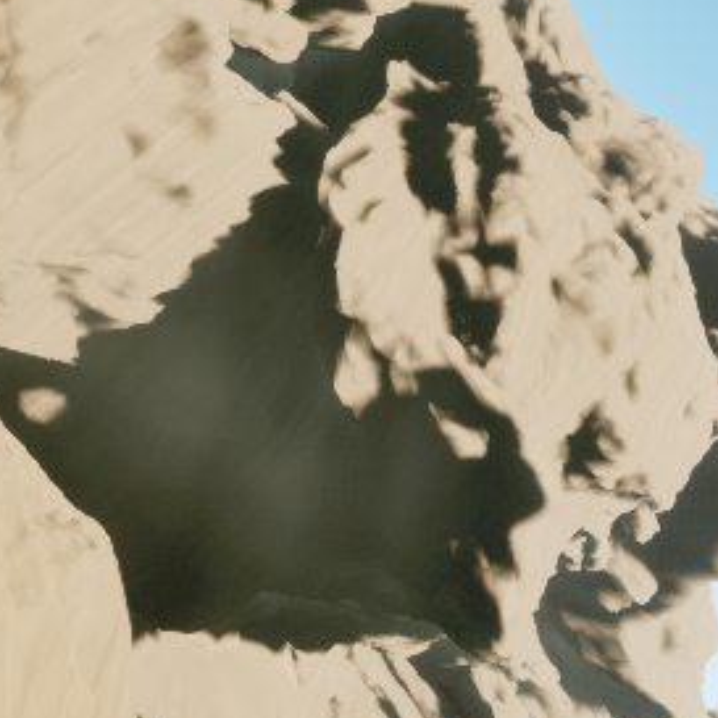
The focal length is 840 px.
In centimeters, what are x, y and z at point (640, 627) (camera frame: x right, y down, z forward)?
(2455, 2225, 8260)

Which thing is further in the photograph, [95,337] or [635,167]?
[635,167]

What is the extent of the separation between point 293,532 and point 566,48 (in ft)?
133

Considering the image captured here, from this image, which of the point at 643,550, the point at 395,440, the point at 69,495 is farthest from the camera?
the point at 643,550

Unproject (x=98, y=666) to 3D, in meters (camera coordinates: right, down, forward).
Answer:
(-3.80, 4.26, 13.34)

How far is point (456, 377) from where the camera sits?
121ft

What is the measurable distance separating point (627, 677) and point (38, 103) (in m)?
72.1

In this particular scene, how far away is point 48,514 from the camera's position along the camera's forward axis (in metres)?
15.0

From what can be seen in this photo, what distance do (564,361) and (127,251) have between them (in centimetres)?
2047

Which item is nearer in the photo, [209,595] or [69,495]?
[69,495]

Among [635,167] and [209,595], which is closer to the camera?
[209,595]

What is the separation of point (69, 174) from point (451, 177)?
20436 mm

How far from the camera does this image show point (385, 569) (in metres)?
37.4

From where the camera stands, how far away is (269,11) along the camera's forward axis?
142 feet

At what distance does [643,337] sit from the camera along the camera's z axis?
43.4 meters

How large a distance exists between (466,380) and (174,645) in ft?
63.0

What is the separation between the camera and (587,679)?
87.3 metres

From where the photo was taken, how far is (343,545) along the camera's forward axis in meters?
36.5

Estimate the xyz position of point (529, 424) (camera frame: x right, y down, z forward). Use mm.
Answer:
(6826, 2264, 35672)

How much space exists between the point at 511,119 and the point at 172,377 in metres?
25.6

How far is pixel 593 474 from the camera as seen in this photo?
1795 inches

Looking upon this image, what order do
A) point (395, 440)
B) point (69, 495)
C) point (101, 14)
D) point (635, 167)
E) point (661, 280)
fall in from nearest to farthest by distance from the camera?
point (101, 14) → point (69, 495) → point (395, 440) → point (661, 280) → point (635, 167)

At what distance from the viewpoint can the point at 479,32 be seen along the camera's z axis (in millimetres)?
51790
